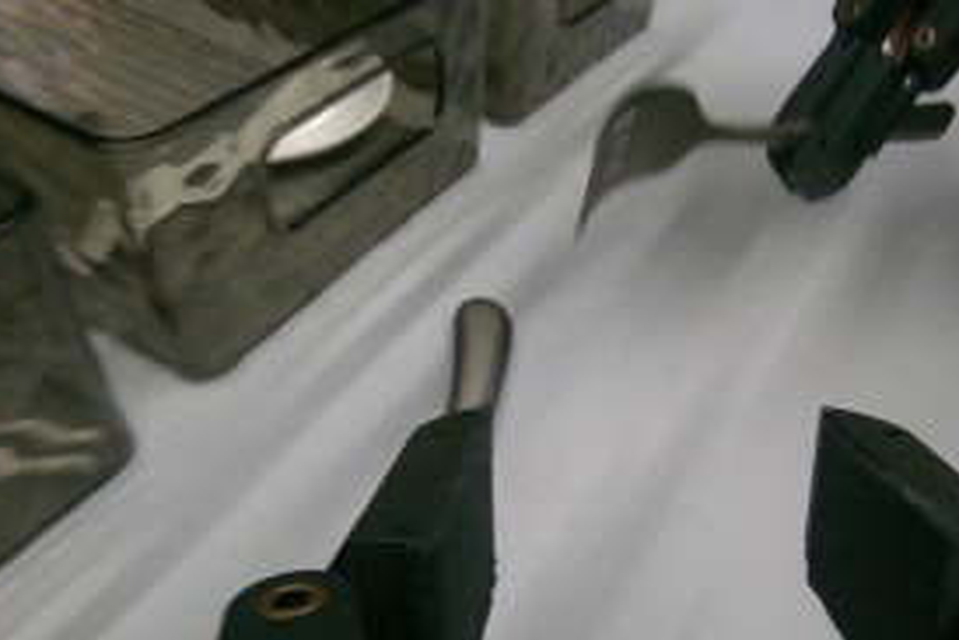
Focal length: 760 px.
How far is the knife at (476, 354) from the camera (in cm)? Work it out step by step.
Physical span: about 1.7 cm
Edge pixels: (454, 353), (510, 358)
Apparent span = sqrt((510 - 454)^2 + (358 - 353)^2) = 56 px
Depth = focal length * physical span / apparent span = 760 * 1.7 / 56 = 23.1 cm
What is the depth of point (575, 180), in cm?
30.7
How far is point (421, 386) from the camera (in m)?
0.23
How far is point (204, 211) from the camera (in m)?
0.18
